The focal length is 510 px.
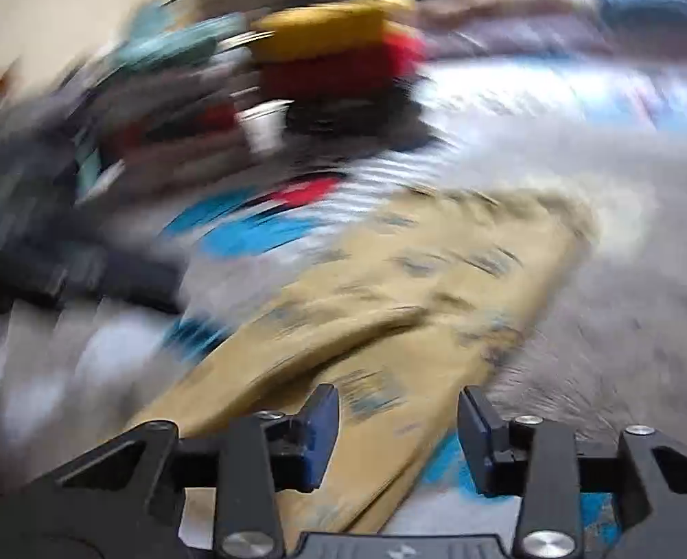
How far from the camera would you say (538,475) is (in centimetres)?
7.2

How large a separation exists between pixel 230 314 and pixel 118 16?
74.32 inches

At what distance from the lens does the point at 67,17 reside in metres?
1.54

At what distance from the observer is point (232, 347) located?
263mm

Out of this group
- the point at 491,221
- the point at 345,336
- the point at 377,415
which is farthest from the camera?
the point at 491,221

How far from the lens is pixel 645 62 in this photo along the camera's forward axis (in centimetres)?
93.9

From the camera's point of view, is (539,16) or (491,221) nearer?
(491,221)

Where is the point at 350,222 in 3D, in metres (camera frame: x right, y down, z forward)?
(0.005, -0.046, 0.414)

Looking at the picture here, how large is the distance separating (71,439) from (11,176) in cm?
50.3

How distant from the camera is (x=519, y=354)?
0.23 m

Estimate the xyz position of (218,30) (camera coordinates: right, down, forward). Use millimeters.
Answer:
(-179, -340, 636)

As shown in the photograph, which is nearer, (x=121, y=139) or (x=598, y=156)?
(x=598, y=156)

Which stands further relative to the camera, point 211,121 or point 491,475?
point 211,121

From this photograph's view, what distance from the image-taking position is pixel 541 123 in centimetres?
57.9

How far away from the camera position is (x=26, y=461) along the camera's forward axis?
24.1cm

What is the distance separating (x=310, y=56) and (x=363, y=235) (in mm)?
332

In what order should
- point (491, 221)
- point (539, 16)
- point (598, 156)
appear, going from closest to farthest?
point (491, 221) < point (598, 156) < point (539, 16)

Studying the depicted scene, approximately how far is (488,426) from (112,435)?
0.22m

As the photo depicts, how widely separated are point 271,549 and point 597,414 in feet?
0.58

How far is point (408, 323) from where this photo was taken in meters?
0.26

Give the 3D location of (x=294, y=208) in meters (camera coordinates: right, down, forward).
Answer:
(-0.046, -0.066, 0.474)

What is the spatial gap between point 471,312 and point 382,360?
55mm

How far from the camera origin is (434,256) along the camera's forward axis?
32.6 cm
